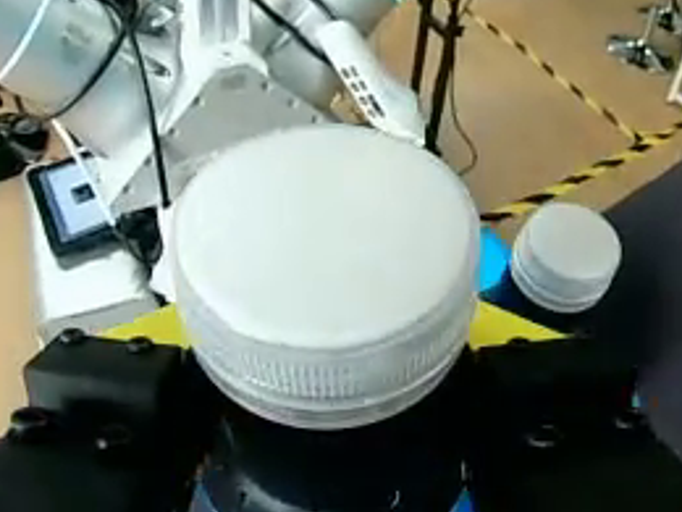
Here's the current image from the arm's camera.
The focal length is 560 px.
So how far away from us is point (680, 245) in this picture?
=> 0.464 m.
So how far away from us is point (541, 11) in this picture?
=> 2.405 m.
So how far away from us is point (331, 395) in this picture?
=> 0.069 m.
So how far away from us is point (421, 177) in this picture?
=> 0.077 m.
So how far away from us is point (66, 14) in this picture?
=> 0.422 m.
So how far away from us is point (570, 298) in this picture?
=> 0.192 m.
